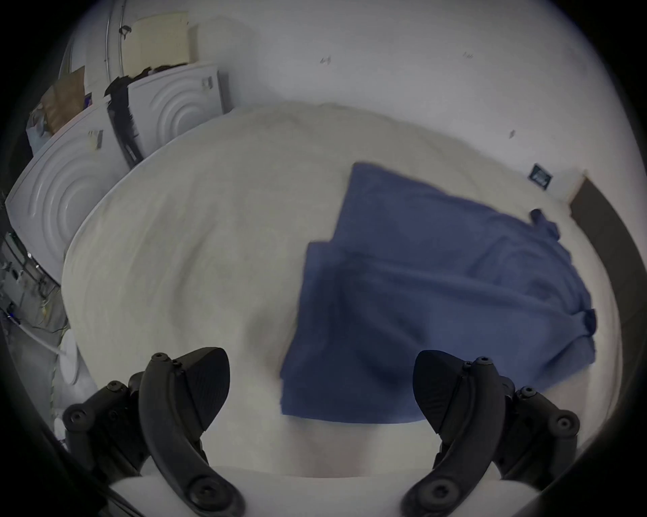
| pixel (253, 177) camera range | 27.7 centimetres. |
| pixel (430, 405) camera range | 6.3 centimetres. |
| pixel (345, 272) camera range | 18.3 centimetres. |
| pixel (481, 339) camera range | 14.1 centimetres. |
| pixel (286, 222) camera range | 22.0 centimetres. |
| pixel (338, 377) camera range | 12.9 centimetres. |
